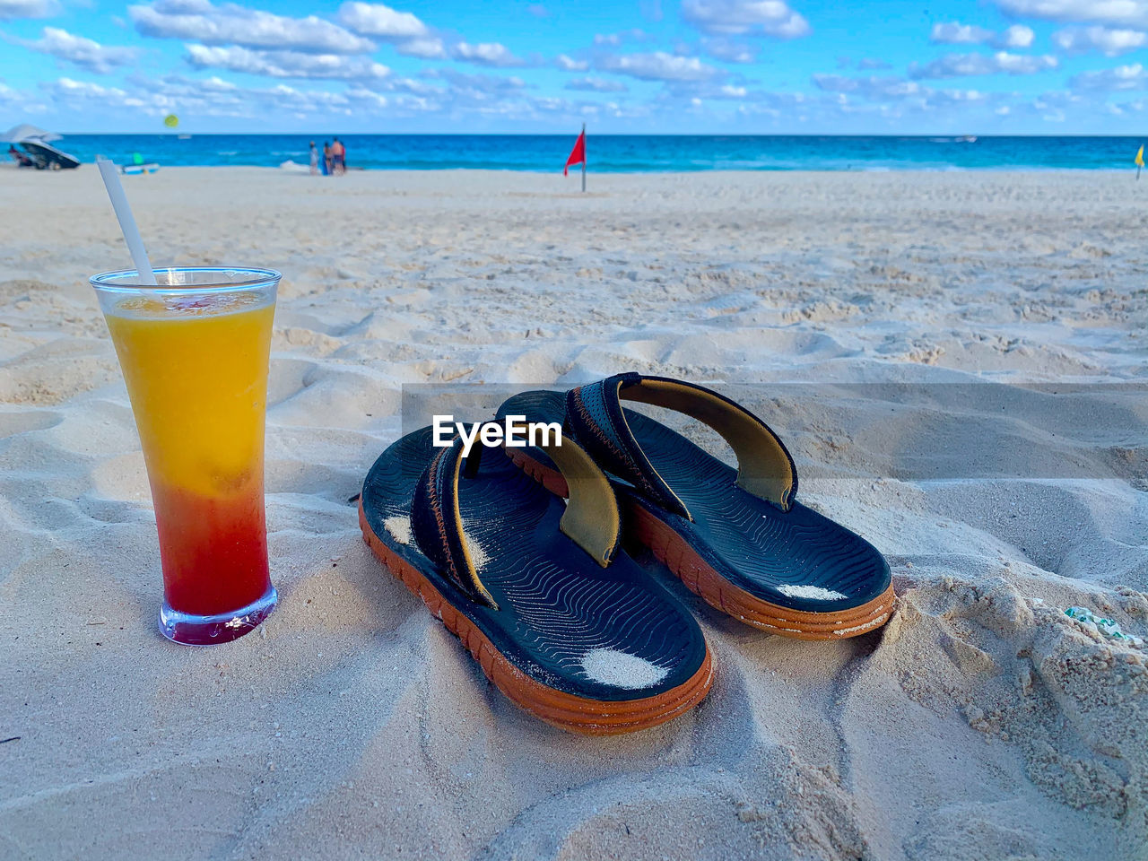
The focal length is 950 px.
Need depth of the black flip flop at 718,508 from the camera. 564 millimetres
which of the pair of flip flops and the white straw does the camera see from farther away the pair of flip flops
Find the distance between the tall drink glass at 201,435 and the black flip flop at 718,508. 291 millimetres
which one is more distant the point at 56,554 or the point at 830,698 the point at 56,554
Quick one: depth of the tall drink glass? 430 millimetres
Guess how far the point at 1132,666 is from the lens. 416 millimetres
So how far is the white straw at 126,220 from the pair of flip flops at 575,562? 272 millimetres
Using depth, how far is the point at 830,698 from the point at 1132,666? 130 millimetres
